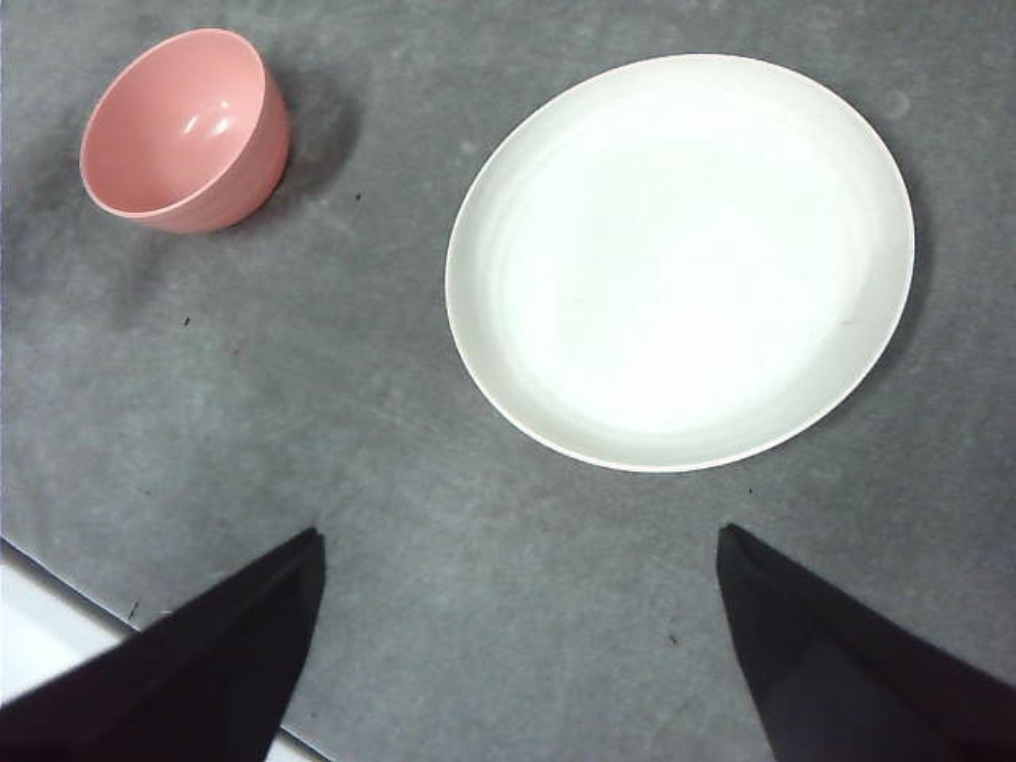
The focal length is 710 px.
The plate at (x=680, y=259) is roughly 8.0 inches across.
